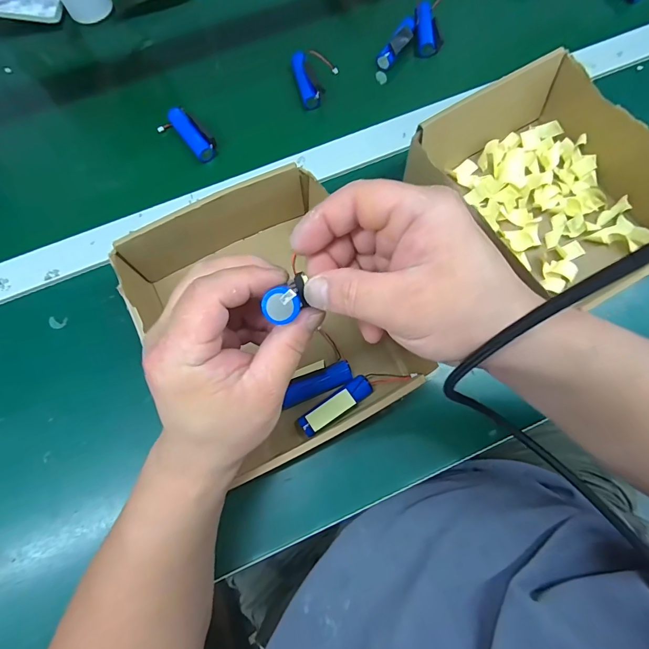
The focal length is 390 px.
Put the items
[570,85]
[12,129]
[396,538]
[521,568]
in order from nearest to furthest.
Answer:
[521,568], [396,538], [570,85], [12,129]

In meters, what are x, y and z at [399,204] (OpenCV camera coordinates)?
(0.033, -0.053, 0.170)

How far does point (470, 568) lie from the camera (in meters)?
0.267

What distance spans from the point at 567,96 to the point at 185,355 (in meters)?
0.428

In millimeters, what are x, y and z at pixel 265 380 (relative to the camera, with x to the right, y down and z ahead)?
(-29, 28, 193)

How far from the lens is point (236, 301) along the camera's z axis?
18.2 cm

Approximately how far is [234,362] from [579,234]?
1.167 ft

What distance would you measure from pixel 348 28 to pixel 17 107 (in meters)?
0.861

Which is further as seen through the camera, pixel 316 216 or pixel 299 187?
pixel 299 187

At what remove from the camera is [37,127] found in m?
0.686

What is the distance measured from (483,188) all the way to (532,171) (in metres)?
0.054

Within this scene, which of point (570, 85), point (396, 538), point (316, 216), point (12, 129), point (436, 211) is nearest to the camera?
point (436, 211)

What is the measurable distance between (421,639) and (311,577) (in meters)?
0.114

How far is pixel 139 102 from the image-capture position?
2.542 ft

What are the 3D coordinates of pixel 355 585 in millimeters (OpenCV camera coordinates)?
(24, 200, 296)

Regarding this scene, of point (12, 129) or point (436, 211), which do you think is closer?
point (436, 211)

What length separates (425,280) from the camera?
0.163 metres

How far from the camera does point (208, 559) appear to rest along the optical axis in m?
0.254

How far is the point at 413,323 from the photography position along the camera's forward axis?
16.6 centimetres

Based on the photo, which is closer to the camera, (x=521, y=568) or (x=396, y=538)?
(x=521, y=568)

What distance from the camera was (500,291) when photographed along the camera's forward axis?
0.167 meters

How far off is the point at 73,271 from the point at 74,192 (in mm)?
525

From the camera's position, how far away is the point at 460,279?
0.160m
